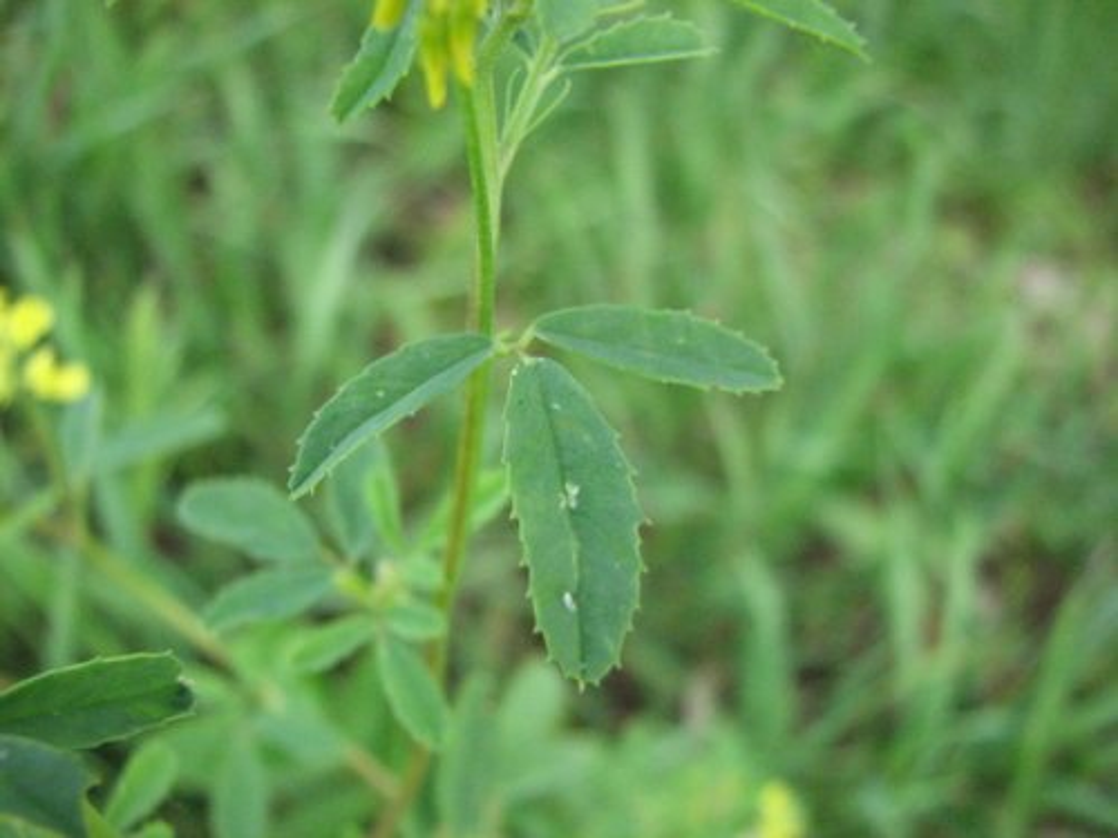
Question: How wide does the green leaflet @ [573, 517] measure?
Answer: I'd put it at 0.009 metres.

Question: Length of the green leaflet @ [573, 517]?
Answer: It comes to about 0.025 metres.

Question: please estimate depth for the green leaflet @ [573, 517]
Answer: That's 0.149 metres.

